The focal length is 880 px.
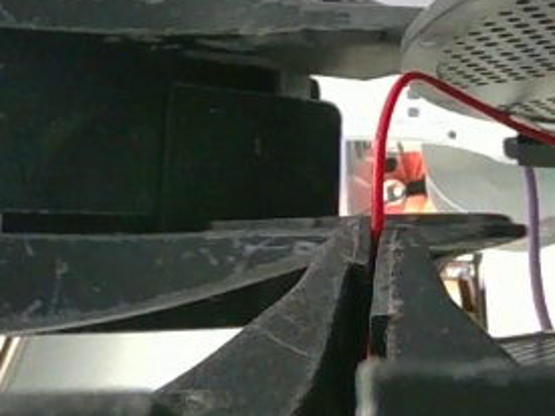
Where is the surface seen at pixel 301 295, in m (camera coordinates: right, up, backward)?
(0.003, -0.010, -0.107)

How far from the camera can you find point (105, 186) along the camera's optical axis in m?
0.214

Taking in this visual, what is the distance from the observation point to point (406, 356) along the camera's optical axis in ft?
0.279

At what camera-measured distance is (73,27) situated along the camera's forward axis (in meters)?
0.200

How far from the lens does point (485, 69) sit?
179 mm

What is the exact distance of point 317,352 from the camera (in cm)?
8.9

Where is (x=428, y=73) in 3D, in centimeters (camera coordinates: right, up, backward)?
(3.2, 2.8, -18.1)

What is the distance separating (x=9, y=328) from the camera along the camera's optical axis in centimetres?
19.6

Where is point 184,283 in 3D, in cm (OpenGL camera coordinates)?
(-1.9, -1.6, -19.7)

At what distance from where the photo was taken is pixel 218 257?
195 mm

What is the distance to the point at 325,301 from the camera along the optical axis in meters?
0.103

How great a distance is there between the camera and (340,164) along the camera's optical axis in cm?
24.0
